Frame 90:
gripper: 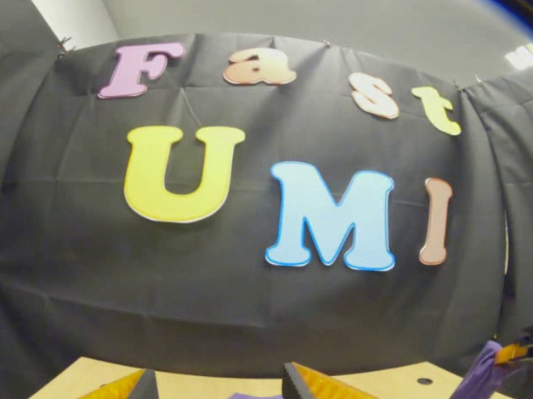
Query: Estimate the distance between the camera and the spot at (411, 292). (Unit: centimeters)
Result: 80.1 cm
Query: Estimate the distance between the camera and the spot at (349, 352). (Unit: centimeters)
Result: 72.2 cm
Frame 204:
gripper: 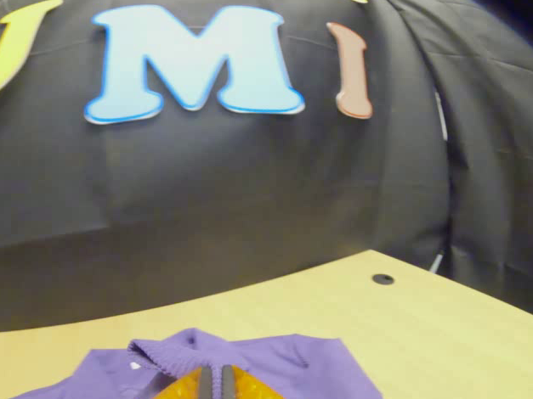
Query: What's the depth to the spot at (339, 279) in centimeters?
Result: 59.3 cm
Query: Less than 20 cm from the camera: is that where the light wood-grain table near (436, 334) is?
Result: nope
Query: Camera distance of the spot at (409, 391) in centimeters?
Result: 23.5 cm
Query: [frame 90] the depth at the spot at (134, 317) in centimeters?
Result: 63.4 cm
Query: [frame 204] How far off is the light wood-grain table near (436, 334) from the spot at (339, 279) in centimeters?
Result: 28.1 cm
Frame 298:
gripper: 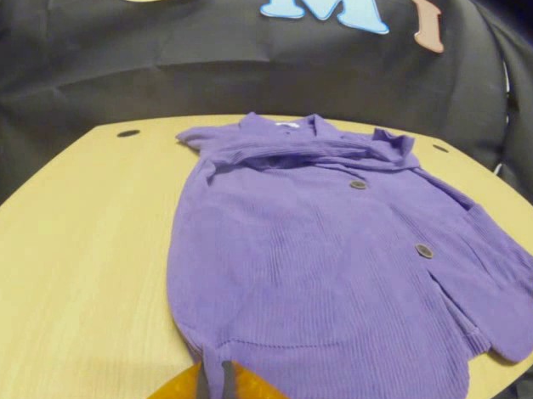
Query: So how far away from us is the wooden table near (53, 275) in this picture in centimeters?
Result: 19.6 cm
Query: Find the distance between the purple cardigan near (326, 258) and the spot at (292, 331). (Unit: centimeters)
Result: 9.5 cm
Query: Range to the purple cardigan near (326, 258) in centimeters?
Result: 25.0 cm
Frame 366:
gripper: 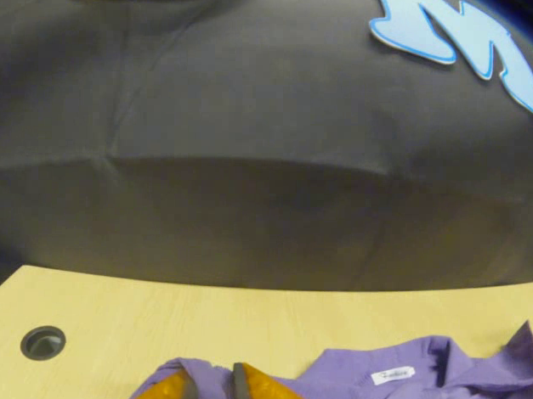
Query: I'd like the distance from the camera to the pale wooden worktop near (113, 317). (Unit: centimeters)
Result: 24.4 cm
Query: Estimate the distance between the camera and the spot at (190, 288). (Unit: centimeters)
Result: 32.5 cm
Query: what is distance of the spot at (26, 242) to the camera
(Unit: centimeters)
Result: 30.9 cm
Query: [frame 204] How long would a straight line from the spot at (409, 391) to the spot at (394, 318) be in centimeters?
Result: 18.7 cm
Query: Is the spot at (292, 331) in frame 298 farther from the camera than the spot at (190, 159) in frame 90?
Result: nope
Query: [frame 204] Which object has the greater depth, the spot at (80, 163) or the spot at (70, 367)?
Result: the spot at (80, 163)
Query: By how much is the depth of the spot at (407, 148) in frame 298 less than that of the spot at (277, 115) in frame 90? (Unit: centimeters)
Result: 45.3 cm
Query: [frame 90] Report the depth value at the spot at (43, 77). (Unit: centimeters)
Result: 87.9 cm
